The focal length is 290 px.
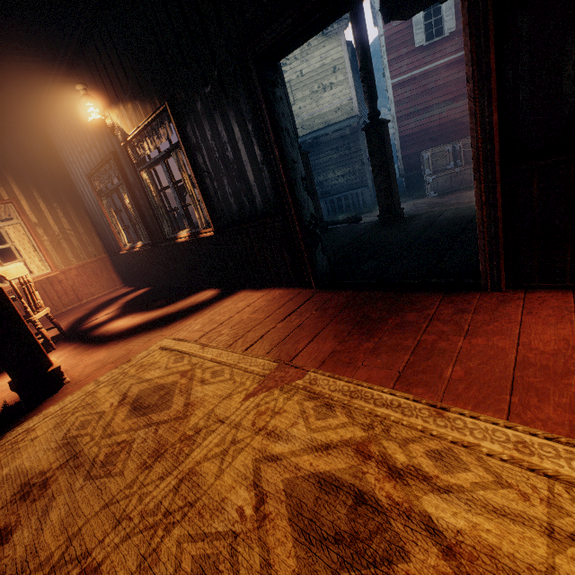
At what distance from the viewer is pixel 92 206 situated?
6.47 metres

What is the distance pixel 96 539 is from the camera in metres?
1.19

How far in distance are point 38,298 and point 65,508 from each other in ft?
12.0

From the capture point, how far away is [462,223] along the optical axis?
12.7 feet

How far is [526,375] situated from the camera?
1.36 metres

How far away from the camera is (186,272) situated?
500 cm

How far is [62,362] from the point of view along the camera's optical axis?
3375 mm

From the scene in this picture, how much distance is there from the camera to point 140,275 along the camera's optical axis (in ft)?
20.9

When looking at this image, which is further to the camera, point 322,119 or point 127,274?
point 322,119

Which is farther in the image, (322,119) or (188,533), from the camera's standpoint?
(322,119)

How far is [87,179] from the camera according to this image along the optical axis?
18.9 feet

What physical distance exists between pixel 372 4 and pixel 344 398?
25.7 metres

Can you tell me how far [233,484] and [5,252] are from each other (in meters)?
28.3

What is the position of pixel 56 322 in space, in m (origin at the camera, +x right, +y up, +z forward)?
(-3.38, -0.52, 4.20)

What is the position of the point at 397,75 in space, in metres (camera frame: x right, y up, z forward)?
(4.88, 9.38, 12.75)

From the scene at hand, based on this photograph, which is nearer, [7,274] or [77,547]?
[77,547]

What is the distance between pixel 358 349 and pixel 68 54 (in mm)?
5825

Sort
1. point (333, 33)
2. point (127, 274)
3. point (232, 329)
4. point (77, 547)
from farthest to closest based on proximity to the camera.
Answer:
point (333, 33) → point (127, 274) → point (232, 329) → point (77, 547)

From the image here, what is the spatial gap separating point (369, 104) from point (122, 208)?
482cm

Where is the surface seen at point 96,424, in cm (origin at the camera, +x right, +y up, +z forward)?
(-130, -93, 196)

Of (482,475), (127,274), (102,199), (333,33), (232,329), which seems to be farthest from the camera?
(333,33)

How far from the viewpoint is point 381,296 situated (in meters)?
2.58

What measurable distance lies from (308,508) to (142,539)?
0.68 m
